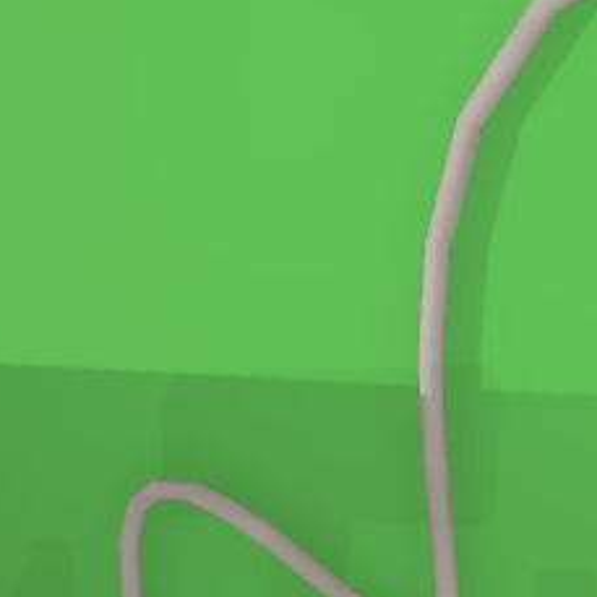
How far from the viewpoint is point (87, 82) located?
0.637 ft

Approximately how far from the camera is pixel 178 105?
186mm

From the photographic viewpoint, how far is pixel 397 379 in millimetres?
181

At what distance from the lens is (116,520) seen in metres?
0.22

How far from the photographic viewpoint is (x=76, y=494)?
22.6 cm

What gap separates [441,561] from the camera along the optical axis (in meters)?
0.18

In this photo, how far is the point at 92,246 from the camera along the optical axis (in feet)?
0.67
